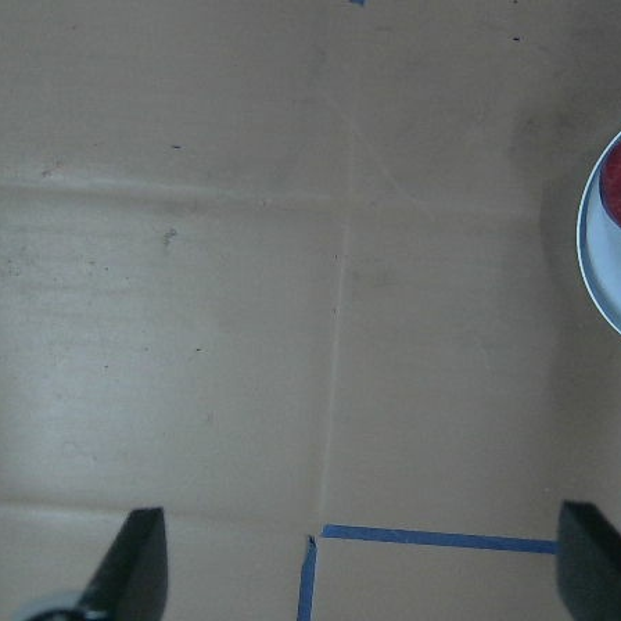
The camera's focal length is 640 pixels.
remaining fingertip advance to the plate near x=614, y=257:
28 cm
in-plane offset from the tool axis to the plate:
19 cm right, 5 cm up
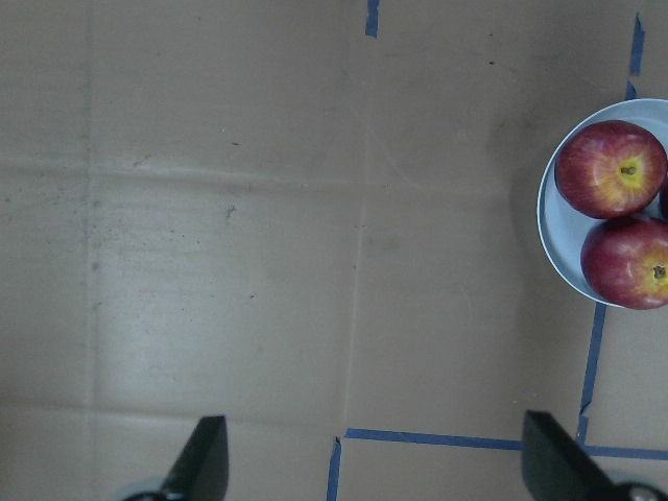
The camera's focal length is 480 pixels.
remaining fingertip advance to the streaky red-orange apple near x=611, y=167:
22 cm
in-plane offset from the tool axis to the plate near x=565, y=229:
19 cm right, 5 cm up
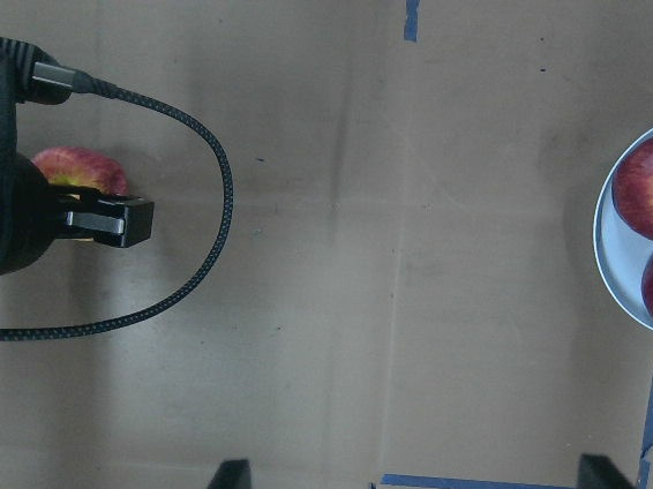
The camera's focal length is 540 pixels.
remaining fingertip advance to the plate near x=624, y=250:
28 cm
in-plane offset from the tool axis to the plate:
19 cm right, 5 cm up
